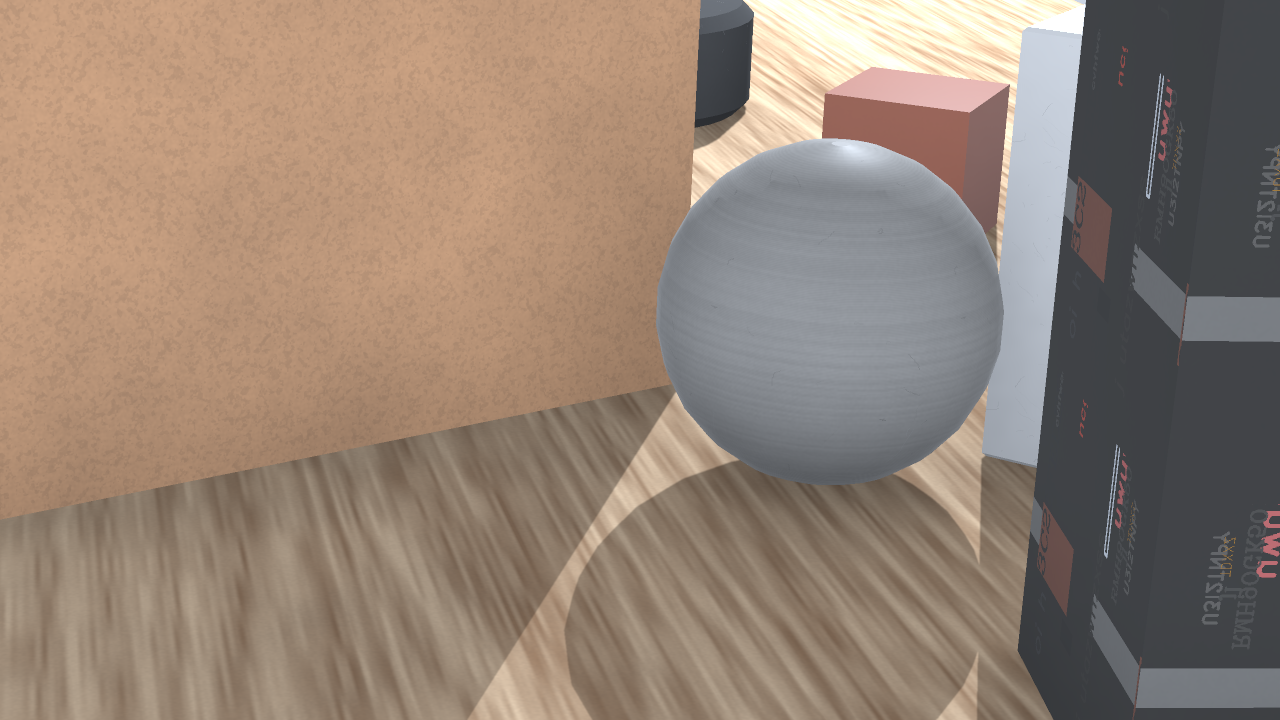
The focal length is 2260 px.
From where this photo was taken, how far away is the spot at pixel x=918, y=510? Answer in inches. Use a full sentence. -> Measured from the camera, the spot at pixel x=918, y=510 is 17.0 inches away.
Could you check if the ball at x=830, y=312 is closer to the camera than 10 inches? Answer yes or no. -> no
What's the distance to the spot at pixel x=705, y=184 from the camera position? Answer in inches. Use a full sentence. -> The camera depth at the spot at pixel x=705, y=184 is 25.7 inches.
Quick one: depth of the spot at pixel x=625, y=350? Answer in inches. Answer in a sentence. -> The camera's distance to the spot at pixel x=625, y=350 comes out to 19.0 inches.
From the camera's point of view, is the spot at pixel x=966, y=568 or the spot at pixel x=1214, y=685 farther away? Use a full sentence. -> Between the spot at pixel x=1214, y=685 and the spot at pixel x=966, y=568, the one lying at greater depth is the spot at pixel x=966, y=568.
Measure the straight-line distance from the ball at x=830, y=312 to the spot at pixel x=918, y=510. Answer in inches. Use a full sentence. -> The real-world distance between the ball at x=830, y=312 and the spot at pixel x=918, y=510 is approximately 2.0 inches.
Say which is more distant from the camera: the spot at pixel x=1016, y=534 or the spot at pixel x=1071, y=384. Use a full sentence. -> For the spot at pixel x=1016, y=534 versus the spot at pixel x=1071, y=384, the deeper object is the spot at pixel x=1016, y=534.
